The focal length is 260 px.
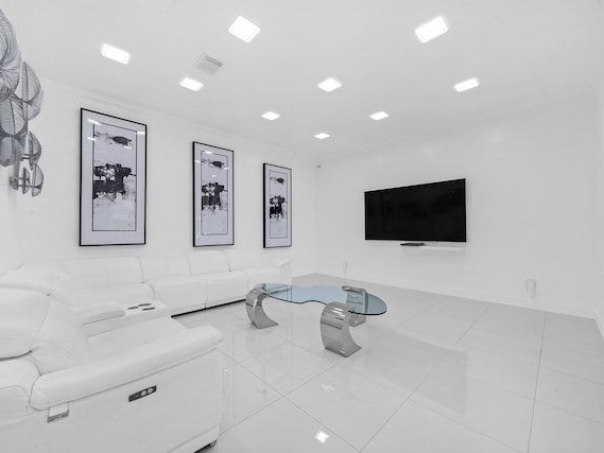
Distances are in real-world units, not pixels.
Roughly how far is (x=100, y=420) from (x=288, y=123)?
180 inches

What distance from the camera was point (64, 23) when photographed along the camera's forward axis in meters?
2.31

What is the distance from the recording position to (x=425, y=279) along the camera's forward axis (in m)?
5.04

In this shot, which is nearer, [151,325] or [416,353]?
[151,325]

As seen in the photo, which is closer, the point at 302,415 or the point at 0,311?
the point at 0,311

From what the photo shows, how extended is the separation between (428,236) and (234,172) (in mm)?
3905

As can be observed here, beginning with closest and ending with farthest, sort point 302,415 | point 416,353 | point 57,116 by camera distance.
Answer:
1. point 302,415
2. point 416,353
3. point 57,116

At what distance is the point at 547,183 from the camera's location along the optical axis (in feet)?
12.8

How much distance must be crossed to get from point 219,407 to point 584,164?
16.9ft

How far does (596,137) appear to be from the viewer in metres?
3.47

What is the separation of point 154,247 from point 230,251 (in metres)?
1.26

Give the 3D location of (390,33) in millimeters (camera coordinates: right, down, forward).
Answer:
(837, -1850, 2507)

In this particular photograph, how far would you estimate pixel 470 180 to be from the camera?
179 inches

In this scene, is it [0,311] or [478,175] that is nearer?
[0,311]

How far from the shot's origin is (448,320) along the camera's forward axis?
3.38 metres

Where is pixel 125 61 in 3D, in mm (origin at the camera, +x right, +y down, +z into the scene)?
(-1998, -1869, 2856)

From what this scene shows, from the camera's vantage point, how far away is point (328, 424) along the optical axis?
62.2 inches

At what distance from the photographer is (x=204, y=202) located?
15.1 feet

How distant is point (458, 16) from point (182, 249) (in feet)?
15.1

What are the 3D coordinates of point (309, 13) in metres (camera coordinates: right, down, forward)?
(0.06, -1.86, 2.25)

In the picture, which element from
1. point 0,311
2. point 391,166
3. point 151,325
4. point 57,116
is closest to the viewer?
point 0,311

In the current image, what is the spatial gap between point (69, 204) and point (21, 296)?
2666mm

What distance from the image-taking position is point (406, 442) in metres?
1.46
